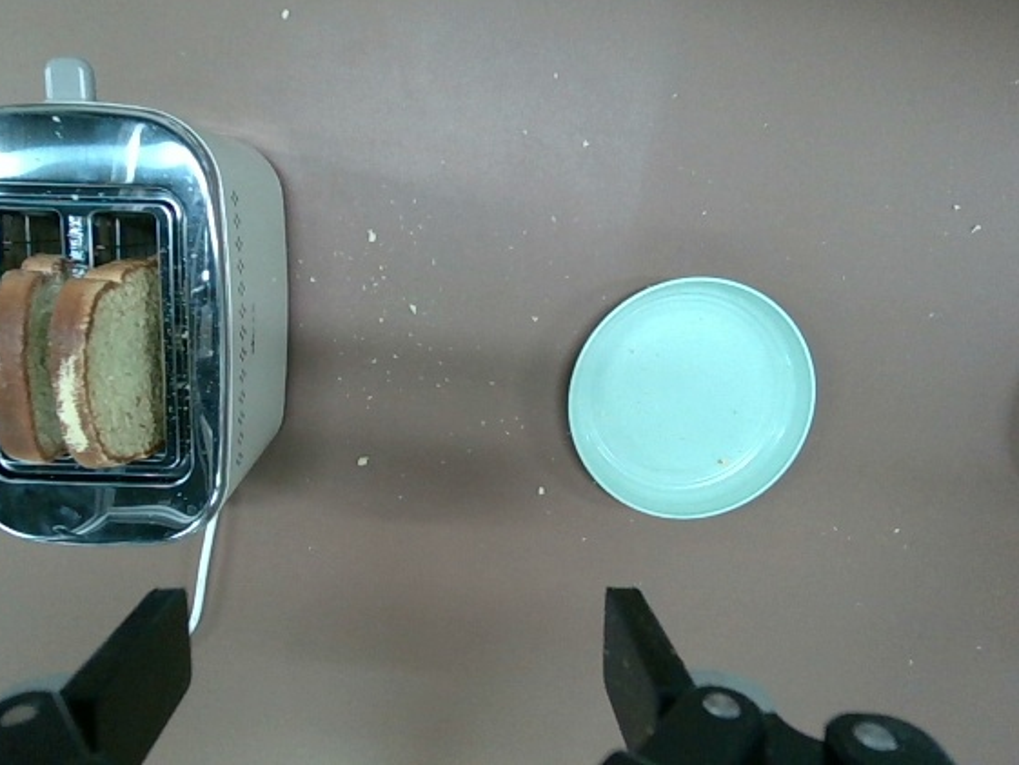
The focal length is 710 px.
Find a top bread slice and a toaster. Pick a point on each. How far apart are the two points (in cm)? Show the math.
Top bread slice: pixel (24, 415), depth ≈ 34.0 cm
Toaster: pixel (93, 182), depth ≈ 36.9 cm
Difference across the image ≈ 12.1 cm
Depth difference = 36.9 − 34.0 = 2.9 cm
Total distance = √(difference across the image² + depth difference²) = √(12.1² + 2.9²) = 12.4 cm
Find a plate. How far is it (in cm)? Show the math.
Location: (694, 382)
Edge pixels: (569, 397), (814, 397)
Apparent size = 814 − 569 = 245 px
True size ≈ 20.0 cm
Depth = focal length × true size ÷ apparent size = 710 × 20.0 ÷ 245 = 58.0 cm
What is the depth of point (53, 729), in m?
0.100
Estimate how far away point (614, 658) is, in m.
0.142
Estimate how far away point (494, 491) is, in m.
0.592
